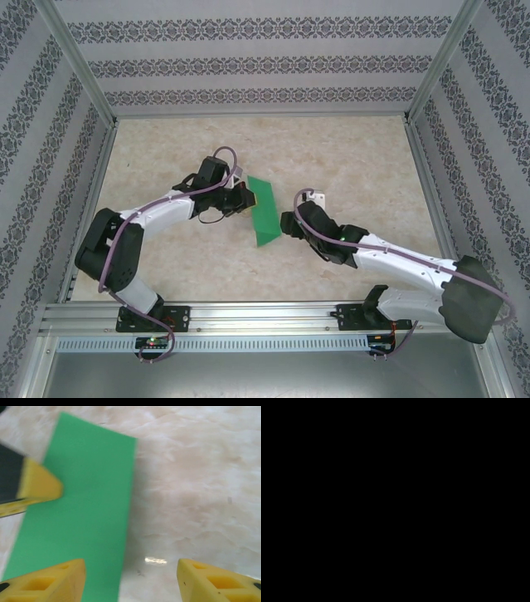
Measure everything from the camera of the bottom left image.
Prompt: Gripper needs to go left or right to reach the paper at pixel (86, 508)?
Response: left

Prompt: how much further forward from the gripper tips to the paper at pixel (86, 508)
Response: That'd be 7 cm.

